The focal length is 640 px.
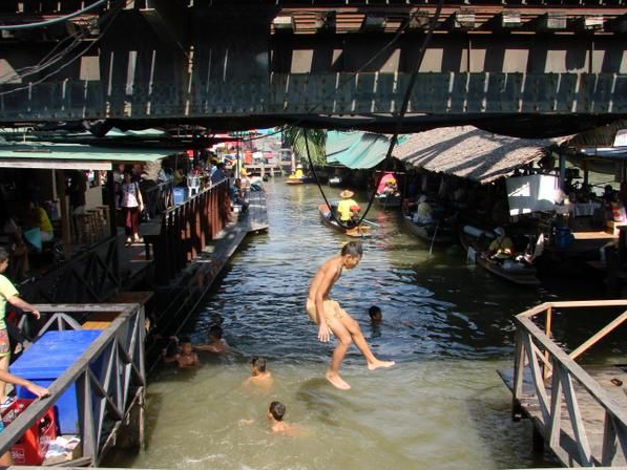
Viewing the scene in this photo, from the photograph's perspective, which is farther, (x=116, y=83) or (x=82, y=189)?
(x=82, y=189)

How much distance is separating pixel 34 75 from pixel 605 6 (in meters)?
8.09

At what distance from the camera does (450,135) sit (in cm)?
2896

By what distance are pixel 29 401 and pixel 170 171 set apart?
1892 cm

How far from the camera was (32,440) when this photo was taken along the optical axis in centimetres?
582

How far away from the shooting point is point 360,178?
1640 inches

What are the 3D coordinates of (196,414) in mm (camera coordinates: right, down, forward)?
(-1769, 2733, 9686)

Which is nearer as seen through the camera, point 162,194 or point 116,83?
point 116,83

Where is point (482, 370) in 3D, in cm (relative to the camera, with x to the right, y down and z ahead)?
(299, 241, 1130)

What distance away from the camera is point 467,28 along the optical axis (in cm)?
866

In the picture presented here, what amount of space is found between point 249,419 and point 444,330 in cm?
566

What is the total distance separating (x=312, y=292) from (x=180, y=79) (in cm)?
364

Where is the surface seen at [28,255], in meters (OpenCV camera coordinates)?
(-5.17, 0.37, 11.60)

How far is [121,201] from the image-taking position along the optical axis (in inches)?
664

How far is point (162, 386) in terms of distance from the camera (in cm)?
1062

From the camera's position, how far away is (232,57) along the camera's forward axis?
8.87 metres

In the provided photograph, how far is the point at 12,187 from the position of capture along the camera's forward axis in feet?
47.8

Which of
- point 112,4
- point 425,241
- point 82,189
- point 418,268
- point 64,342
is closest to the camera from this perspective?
point 64,342

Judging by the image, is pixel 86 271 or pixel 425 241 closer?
pixel 86 271

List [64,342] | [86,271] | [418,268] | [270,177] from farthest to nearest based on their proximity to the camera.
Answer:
[270,177] → [418,268] → [86,271] → [64,342]

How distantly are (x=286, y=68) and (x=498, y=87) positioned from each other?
9.88ft

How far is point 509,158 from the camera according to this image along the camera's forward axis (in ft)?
61.2

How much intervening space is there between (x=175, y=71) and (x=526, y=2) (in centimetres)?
495
